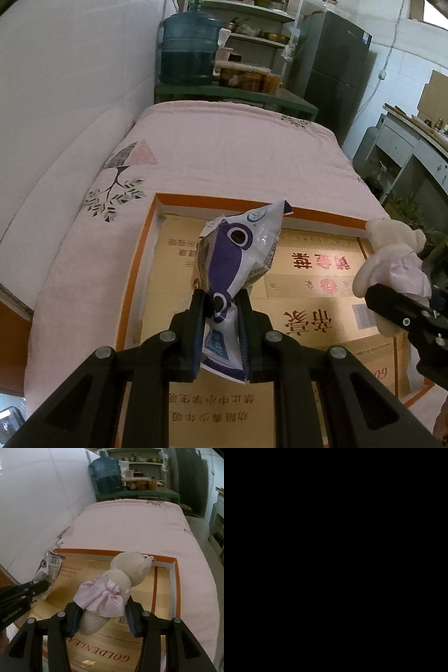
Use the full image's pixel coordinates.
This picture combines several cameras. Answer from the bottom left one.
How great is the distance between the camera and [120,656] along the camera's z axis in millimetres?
106

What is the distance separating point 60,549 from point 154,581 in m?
0.24

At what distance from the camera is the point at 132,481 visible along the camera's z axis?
0.78 m

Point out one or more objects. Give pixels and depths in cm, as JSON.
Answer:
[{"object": "cream teddy bear", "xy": [124, 575], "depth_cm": 10.0}]

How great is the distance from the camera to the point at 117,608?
0.271ft

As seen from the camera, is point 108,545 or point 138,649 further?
point 108,545

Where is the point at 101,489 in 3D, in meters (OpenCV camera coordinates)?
(-0.087, -0.701, 0.885)

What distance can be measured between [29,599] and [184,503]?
2224mm

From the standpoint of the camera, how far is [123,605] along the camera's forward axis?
0.281ft

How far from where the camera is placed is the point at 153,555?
0.19 m

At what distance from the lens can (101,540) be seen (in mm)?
308

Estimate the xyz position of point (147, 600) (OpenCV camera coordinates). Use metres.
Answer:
(0.061, 0.066, 0.163)

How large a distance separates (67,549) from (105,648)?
0.760 feet

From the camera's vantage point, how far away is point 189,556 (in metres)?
0.22

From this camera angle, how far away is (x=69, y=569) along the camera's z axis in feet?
0.78

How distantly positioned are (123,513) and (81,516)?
0.21 m

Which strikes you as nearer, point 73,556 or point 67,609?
point 67,609

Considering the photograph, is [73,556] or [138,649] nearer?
[138,649]
